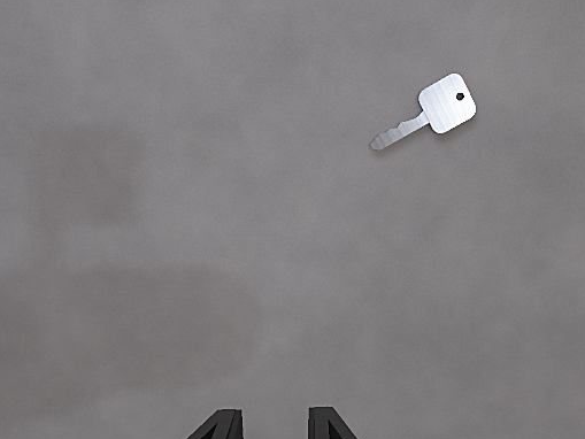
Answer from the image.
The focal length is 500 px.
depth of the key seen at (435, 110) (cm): 23.9
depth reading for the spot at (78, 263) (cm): 26.1
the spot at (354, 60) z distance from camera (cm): 24.1
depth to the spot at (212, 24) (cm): 24.0
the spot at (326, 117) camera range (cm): 24.5
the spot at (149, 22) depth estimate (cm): 24.1
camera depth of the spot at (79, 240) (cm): 26.0
